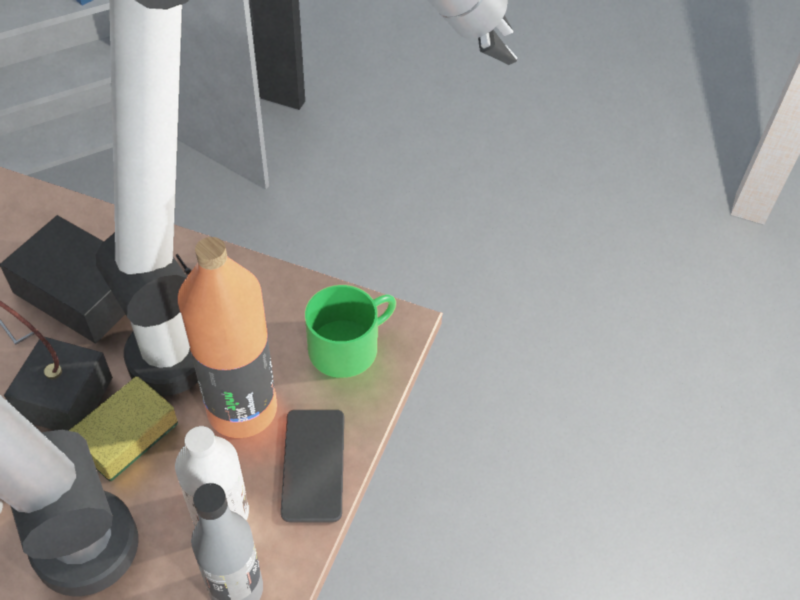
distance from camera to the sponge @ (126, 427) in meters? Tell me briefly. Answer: Roughly 1.14m.
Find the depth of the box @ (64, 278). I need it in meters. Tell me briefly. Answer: 1.24m, roughly.
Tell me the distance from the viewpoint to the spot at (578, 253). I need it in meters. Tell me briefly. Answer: The camera is 2.39m from the spot at (578, 253).
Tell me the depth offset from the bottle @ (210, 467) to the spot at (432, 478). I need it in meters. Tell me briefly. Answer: Just about 1.01m.
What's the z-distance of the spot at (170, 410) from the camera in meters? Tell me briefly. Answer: The depth is 1.16m.
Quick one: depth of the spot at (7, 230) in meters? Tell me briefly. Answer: Roughly 1.37m from the viewpoint.
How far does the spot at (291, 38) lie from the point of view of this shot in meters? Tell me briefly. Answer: Its depth is about 2.48m.
